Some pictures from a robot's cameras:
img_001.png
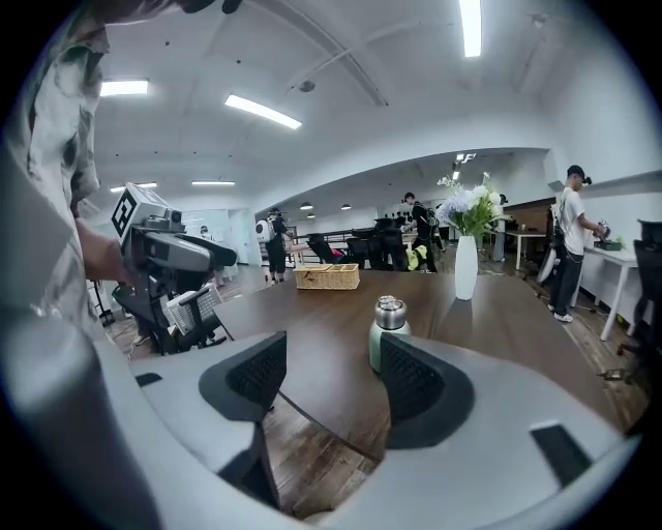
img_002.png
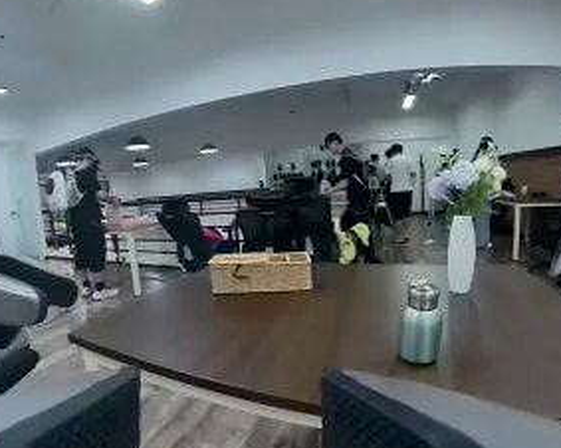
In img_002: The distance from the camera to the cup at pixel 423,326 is 0.48m.
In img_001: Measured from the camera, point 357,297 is 0.59m away.
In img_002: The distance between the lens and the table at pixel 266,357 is 0.53m.
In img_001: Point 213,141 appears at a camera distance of 2.68m.
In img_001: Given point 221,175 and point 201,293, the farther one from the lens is point 221,175.
